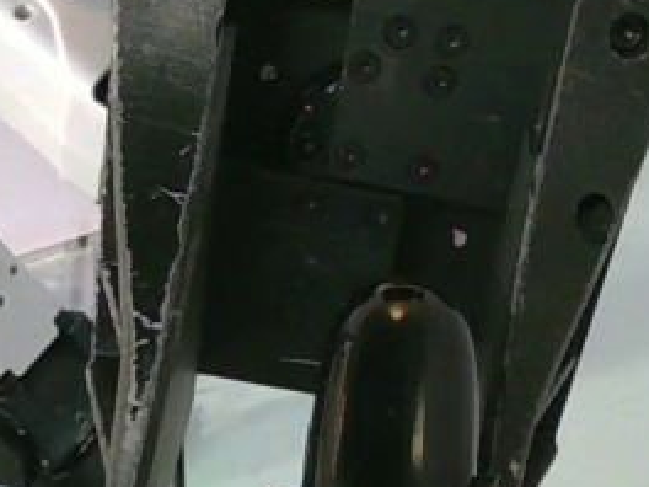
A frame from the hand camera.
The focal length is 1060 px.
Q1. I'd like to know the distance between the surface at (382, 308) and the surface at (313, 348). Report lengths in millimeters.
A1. 88 millimeters.

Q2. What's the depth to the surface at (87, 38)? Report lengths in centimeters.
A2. 35 centimeters.

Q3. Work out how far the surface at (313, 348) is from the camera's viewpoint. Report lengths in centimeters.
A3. 23 centimeters.

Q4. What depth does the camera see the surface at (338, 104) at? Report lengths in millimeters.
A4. 213 millimeters.

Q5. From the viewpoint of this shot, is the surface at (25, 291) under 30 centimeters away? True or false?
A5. False.

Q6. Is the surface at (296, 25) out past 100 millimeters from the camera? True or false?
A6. True.

